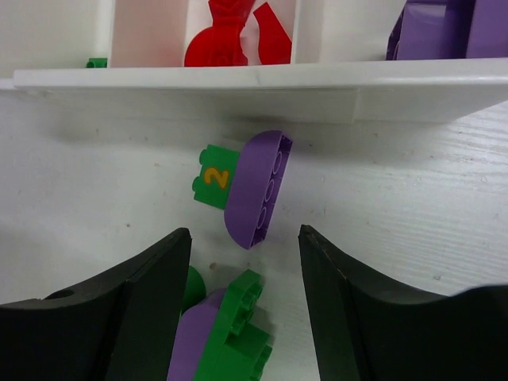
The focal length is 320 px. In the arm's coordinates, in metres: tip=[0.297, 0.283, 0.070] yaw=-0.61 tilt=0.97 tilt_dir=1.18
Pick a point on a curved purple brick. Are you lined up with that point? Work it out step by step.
Curved purple brick: at (258, 186)
Spot straight below the gripper: (253, 231)
Gap right in the image ≈ 0.003 m
Gap up in the image ≈ 0.023 m
Image right, in the arm's axes = (cos(yaw), sin(yaw)) = (cos(-0.61), sin(-0.61)) = (0.820, -0.573)
Image up, in the arm's axes = (-sin(yaw), cos(yaw)) = (0.573, 0.820)
Move = gap right * image right + gap up * image up = 0.003 * (0.820, -0.573) + 0.023 * (0.573, 0.820) = (0.016, 0.017) m
Goal = tip + move = (0.297, 0.283) + (0.016, 0.017) = (0.313, 0.300) m
Distance to move = sqrt(0.016^2 + 0.017^2) = 0.023 m
Lined up (within 0.02 m)? 0.023 >= 0.02, so no
